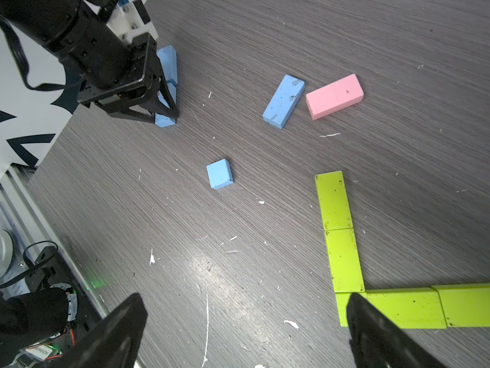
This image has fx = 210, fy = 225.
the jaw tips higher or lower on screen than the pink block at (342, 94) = lower
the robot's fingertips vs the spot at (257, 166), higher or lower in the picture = lower
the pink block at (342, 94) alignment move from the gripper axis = right by 0.108 metres and up by 0.067 metres
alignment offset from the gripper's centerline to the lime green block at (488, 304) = right by 0.207 metres and down by 0.080 metres
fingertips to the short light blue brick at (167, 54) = 0.381 metres
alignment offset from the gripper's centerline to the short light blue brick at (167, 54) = left by 0.141 metres and up by 0.113 metres
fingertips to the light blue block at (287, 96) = 0.236 metres
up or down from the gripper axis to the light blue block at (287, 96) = up
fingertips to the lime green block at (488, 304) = 0.230 metres
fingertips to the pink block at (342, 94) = 0.240 metres
